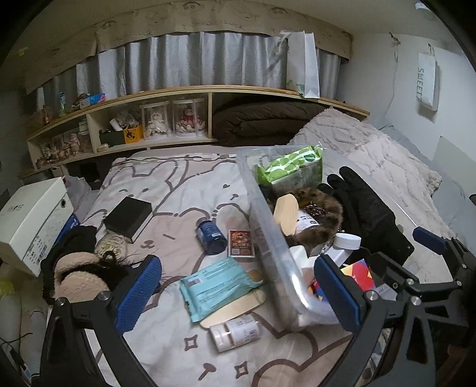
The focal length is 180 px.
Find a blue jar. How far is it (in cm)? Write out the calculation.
Pixel: (211, 237)
Edges: (203, 220), (219, 253)
Size in the image = sqrt((219 - 203)^2 + (253 - 220)^2) = 37 px
Actual size: about 8.7 cm
Depth = focal length * actual size / size in the image = 180 * 8.7 / 37 = 42.3 cm
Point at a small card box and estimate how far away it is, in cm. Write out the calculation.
Pixel: (241, 243)
Edges: (228, 243), (251, 243)
Size in the image = 251 - 228 = 23 px
Actual size: about 5.3 cm
Depth = focal length * actual size / size in the image = 180 * 5.3 / 23 = 41.5 cm
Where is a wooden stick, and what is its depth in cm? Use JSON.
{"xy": [235, 307], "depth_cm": 29.4}
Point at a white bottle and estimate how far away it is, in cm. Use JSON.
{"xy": [236, 332], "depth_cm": 23.0}
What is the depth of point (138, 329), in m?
0.237
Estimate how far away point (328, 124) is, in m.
0.684
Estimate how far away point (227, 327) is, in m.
0.237
